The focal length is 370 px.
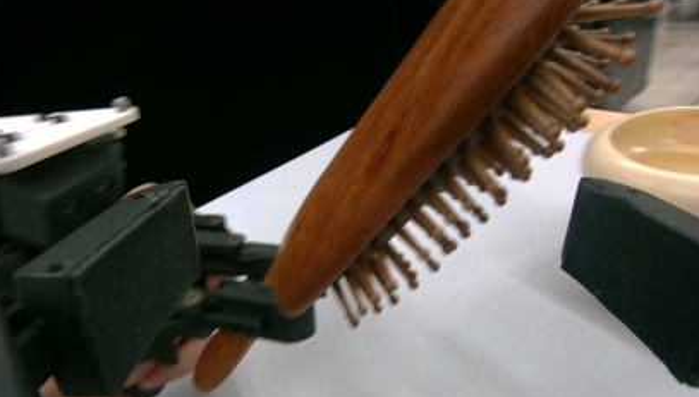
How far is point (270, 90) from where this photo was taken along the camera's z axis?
1176 millimetres

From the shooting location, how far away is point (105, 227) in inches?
2.62

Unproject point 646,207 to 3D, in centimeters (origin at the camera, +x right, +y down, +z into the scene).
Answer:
(5.9, 0.2, 7.2)

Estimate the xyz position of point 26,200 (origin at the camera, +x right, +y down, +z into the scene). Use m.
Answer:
(-0.122, 0.001, 0.141)

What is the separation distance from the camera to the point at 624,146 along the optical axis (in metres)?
0.234

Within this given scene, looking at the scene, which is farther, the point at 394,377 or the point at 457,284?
the point at 457,284

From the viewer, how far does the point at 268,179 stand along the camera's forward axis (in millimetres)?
508

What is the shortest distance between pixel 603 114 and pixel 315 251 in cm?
50.2

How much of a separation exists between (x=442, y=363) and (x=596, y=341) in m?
0.094

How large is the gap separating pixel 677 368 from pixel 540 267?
0.231m

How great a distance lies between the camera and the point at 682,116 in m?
0.228

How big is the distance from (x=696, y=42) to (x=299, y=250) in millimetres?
3243

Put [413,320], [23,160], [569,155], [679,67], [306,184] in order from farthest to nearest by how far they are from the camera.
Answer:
[679,67] → [306,184] → [569,155] → [413,320] → [23,160]

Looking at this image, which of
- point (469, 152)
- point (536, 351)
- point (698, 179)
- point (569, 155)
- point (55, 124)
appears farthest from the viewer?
point (569, 155)

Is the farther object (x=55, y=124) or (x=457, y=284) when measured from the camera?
(x=457, y=284)

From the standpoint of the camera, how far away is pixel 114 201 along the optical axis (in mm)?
183

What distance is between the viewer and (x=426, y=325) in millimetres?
262

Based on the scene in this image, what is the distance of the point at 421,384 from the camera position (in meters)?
0.229

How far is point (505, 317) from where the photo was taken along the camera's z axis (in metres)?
0.253

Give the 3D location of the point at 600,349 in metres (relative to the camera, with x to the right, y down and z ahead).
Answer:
(0.149, 0.090, 0.219)

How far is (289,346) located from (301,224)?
196mm

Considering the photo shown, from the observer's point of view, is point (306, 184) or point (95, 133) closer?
point (95, 133)

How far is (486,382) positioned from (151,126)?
1.108 metres
